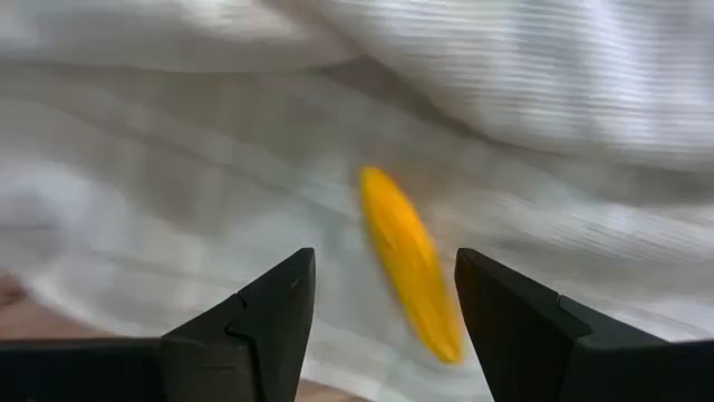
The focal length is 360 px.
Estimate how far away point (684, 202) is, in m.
0.103
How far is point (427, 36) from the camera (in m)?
0.080
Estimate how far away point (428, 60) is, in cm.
8.2
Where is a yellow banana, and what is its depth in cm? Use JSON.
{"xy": [397, 232], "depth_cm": 10.3}
